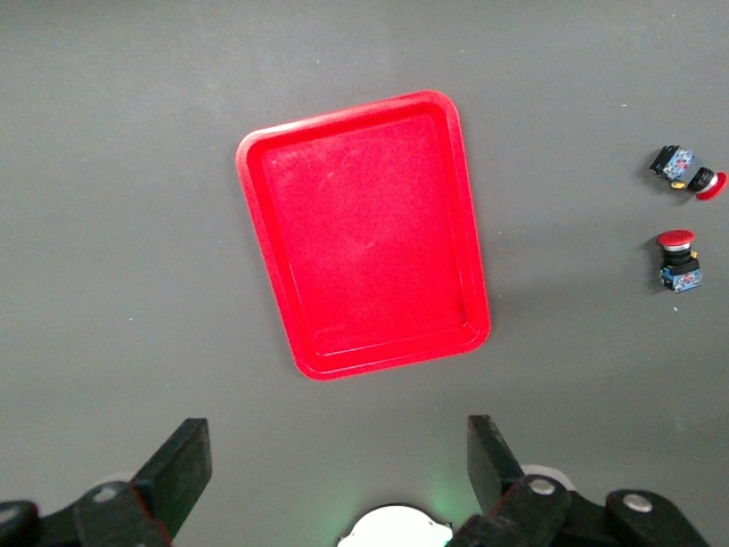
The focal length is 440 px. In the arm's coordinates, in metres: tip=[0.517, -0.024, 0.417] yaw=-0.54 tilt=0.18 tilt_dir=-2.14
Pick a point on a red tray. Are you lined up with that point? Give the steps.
Red tray: pixel (365, 228)
Where the gripper would land: (360, 240)
Offset right in the picture ~ 0.005 m
Offset up in the picture ~ 0.016 m
Picture right, in the arm's axes = (cos(yaw), sin(yaw)) = (cos(-0.54), sin(-0.54)) = (0.858, -0.514)
Picture up, in the arm's axes = (-sin(yaw), cos(yaw)) = (0.514, 0.858)
Move = offset right * picture right + offset up * picture up = 0.005 * (0.858, -0.514) + 0.016 * (0.514, 0.858) = (0.013, 0.011) m
Target = tip + move = (0.517, -0.024) + (0.013, 0.011) = (0.530, -0.013) m
Distance to move = sqrt(0.013**2 + 0.011**2) = 0.017 m
Lined up (within 0.02 m)? 0.017 < 0.02, so yes
